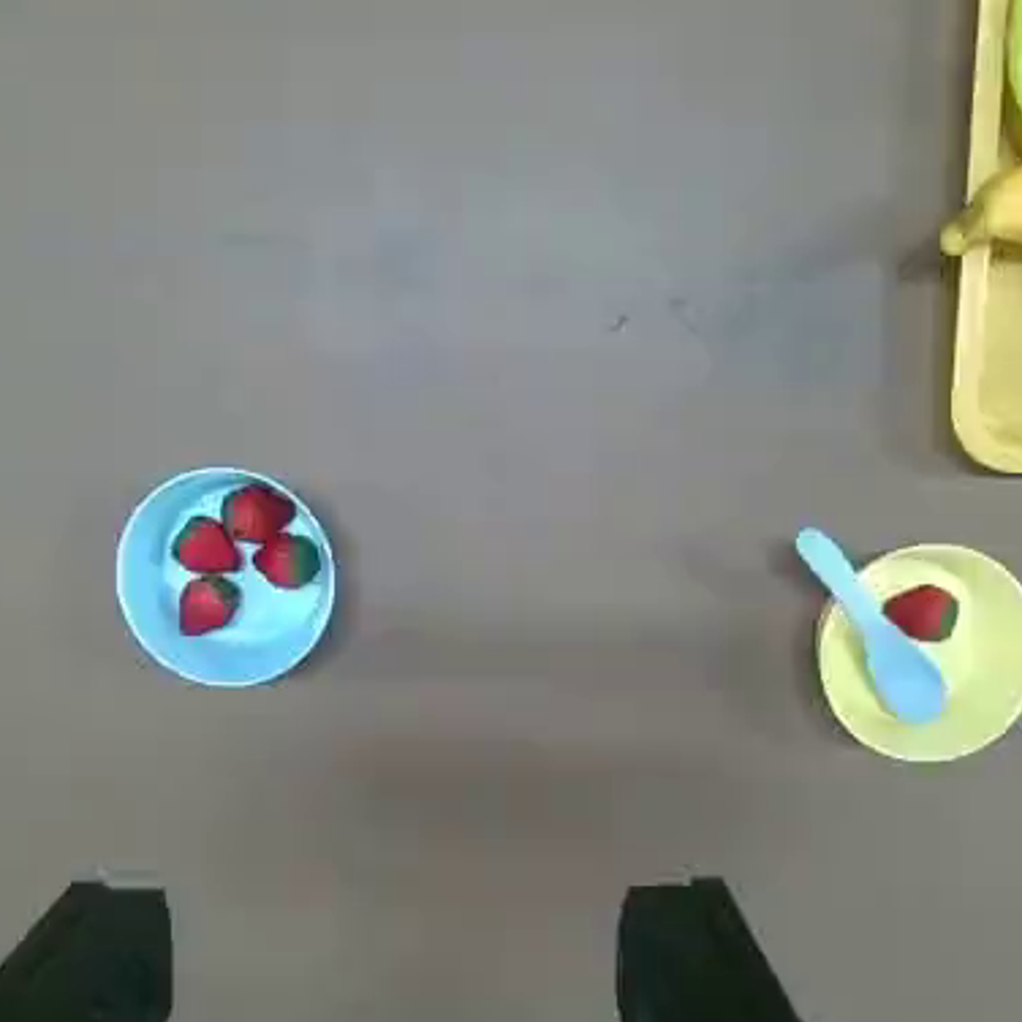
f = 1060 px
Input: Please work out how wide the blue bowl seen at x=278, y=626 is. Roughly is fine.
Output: 12 cm.
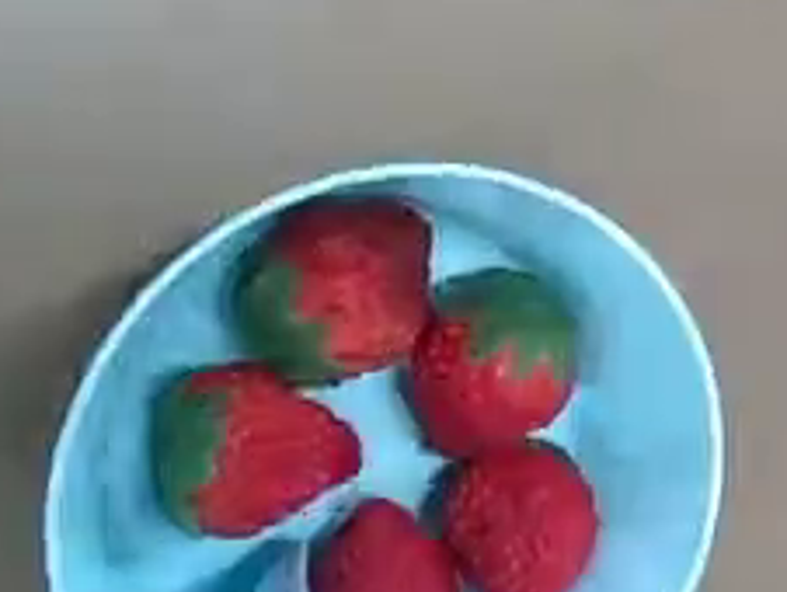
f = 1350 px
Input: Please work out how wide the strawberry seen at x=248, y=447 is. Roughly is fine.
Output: 3 cm.
